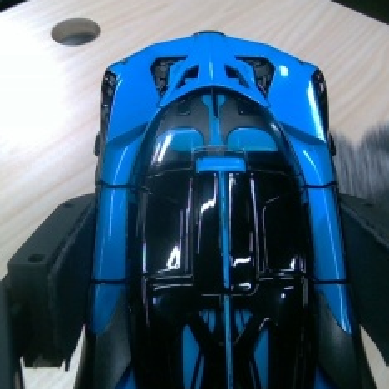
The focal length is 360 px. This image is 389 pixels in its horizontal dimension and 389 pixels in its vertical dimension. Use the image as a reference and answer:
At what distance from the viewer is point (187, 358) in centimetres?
7.3

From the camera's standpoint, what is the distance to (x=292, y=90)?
0.094 meters

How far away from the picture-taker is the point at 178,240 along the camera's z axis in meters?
0.079

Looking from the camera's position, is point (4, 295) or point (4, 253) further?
point (4, 253)

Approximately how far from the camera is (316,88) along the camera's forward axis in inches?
3.71

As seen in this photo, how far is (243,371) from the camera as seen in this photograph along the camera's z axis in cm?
7.2

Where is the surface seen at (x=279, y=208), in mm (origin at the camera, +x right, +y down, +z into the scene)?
(19, 3, 81)

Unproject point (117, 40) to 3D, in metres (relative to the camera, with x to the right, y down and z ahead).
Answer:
(-0.077, -0.153, 0.356)

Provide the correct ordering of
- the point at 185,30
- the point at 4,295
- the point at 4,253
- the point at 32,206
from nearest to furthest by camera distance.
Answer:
the point at 4,295 → the point at 4,253 → the point at 32,206 → the point at 185,30

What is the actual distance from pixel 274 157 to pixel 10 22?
15.13 inches

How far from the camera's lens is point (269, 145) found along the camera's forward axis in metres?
0.087

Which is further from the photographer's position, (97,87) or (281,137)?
(97,87)

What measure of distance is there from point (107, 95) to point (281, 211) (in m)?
0.052

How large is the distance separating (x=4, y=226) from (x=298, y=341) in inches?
8.52

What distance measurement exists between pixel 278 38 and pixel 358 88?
9.7 centimetres

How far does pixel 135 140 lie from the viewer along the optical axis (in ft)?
0.285

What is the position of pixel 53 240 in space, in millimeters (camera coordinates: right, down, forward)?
(-28, 9, 71)

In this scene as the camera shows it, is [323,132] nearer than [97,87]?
Yes

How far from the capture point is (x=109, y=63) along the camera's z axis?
1.096 feet

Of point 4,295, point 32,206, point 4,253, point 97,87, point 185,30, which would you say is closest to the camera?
point 4,295

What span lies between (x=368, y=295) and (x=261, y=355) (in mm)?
26

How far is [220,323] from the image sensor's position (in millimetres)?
74

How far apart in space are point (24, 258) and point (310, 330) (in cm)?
5.9
